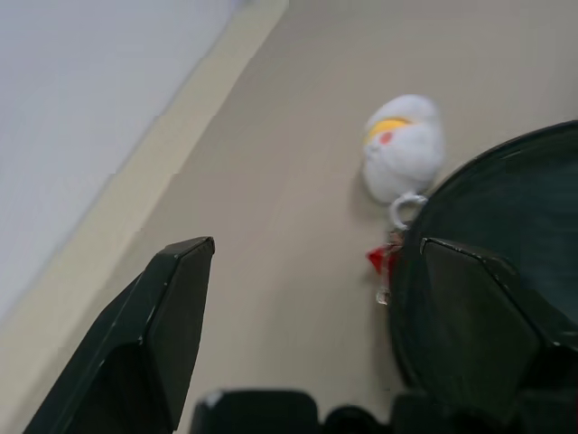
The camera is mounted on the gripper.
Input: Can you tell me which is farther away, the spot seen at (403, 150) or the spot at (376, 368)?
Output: spot seen at (403, 150)
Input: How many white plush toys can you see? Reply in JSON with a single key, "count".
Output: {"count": 1}
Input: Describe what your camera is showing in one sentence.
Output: A small white plush toy with a ring and a red piece attached lies on a beige surface beside a dark round object, with my dark gripper fingers in the foreground.
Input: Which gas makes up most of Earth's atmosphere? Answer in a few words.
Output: Nitrogen
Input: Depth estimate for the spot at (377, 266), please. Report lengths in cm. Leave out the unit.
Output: 19.7
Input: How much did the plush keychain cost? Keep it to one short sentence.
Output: I can't tell its price from the photo.
